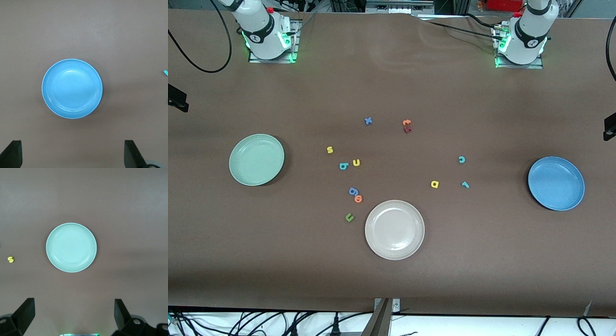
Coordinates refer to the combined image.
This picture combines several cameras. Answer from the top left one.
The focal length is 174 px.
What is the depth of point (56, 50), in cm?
57.4
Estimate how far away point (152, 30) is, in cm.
55.3
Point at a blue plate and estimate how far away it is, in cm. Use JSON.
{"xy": [71, 88], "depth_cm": 58.0}
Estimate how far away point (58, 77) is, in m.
0.579
